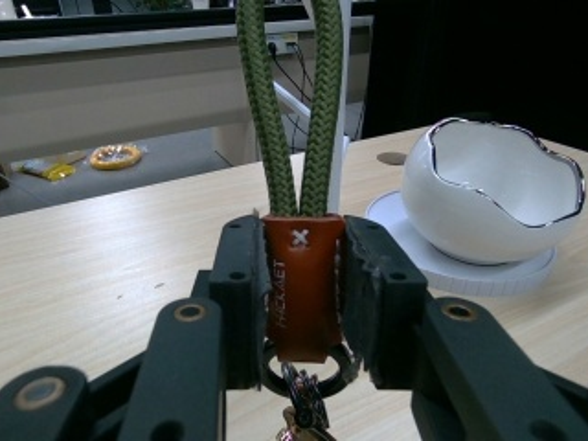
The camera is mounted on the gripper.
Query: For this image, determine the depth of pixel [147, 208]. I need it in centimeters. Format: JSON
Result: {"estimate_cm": 44.4}
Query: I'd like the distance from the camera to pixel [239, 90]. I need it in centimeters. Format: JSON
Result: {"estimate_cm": 165.0}
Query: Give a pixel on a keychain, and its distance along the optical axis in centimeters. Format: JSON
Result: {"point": [302, 276], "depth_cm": 9.3}
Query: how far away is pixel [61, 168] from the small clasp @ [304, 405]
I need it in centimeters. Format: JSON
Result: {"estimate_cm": 225.0}
